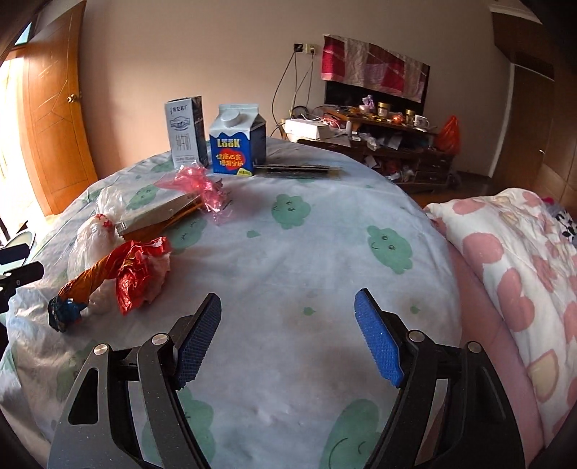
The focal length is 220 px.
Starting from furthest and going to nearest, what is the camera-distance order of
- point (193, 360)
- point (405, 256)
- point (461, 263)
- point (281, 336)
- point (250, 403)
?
point (461, 263) → point (405, 256) → point (281, 336) → point (250, 403) → point (193, 360)

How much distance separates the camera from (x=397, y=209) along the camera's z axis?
251mm

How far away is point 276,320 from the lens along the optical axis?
0.149 m

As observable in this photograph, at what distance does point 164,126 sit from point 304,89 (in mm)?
1103

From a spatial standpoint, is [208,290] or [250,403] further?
[208,290]

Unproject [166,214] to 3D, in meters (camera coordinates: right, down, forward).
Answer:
(-0.135, -0.026, 0.226)

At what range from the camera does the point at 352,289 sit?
167 mm

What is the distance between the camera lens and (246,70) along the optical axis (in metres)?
1.252

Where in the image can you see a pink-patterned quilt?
(511, 267)

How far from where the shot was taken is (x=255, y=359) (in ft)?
0.409

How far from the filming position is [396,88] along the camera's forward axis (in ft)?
4.282

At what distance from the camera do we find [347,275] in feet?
0.588

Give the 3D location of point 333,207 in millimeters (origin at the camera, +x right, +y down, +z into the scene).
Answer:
(57, -35, 259)

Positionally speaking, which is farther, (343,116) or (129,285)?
(343,116)

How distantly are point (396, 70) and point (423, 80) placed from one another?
1.003 ft

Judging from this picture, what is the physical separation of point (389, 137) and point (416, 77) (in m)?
0.672

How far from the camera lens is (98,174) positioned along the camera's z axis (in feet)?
4.616

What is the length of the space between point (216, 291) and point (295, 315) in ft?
0.216
